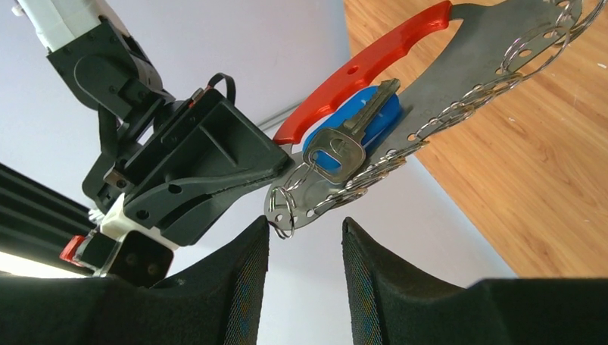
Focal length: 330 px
Camera distance of pixel [593, 164]?
Answer: about 37.6 centimeters
Find the distance between pixel [574, 198] and the camera.
Answer: about 42.8 centimeters
What's the spatial distance between pixel [275, 306] and pixel [574, 198]?
Answer: about 63.7 centimeters
